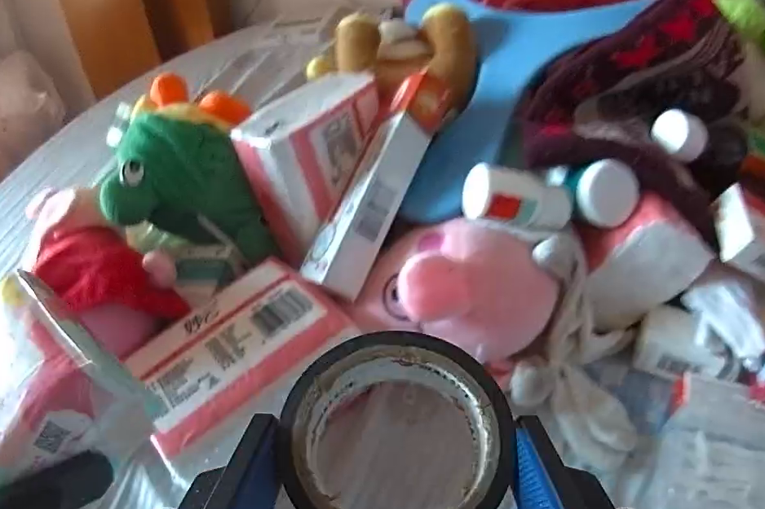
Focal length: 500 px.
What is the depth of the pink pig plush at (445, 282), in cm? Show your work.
Physical size ≈ 9.4 cm
Endpoints: (378, 261), (550, 316)
Size in pixels = sqrt((550 - 378)^2 + (316 - 261)^2) = 181 px
Distance from the camera = focal length * physical size / size in pixels = 500 * 9.4 / 181 = 26.0 cm
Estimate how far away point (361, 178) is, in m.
0.267
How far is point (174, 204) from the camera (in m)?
0.292
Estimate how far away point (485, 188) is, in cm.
22.9
